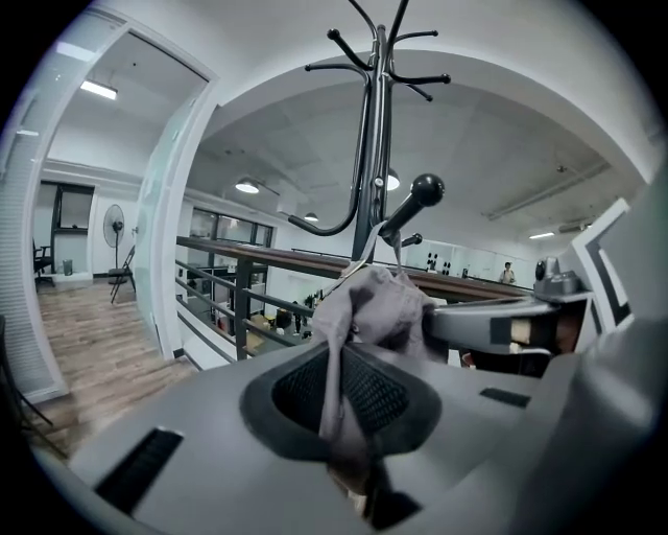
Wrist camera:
Give the depth of the spot at pixel column 291, row 135 relative to the camera.
Roughly 8 feet
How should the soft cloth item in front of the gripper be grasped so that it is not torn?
Pinch the fabric gently
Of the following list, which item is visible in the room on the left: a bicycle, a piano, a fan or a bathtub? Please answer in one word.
Fan
Verify: the point near column 376, row 308 has smaller depth from the camera than the spot at pixel column 200, row 167.
Yes
Estimate the camera's range to the spot at pixel column 195, row 216.
Roughly 11 feet
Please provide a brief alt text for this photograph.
Grey fabric item hanging on a black coat rack
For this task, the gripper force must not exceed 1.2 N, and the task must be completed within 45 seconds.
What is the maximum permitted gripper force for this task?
1.2 N
